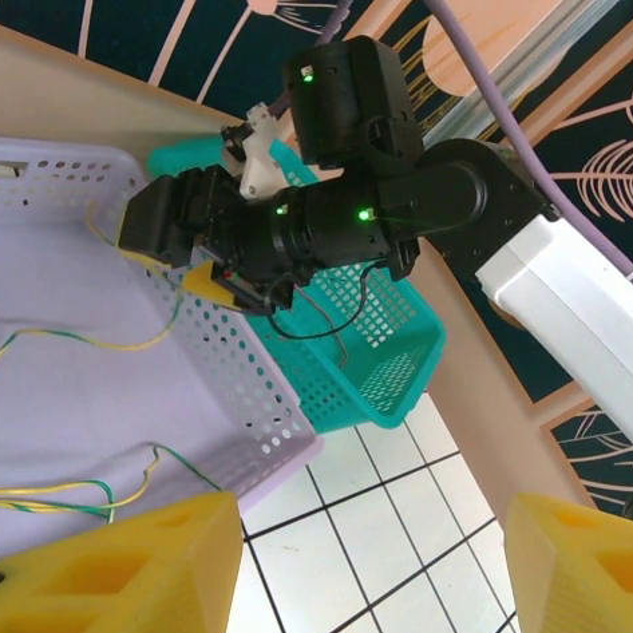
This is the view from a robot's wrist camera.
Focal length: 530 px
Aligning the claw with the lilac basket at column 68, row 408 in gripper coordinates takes 23cm left and 17cm down.
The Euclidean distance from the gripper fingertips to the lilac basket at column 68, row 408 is 39cm.
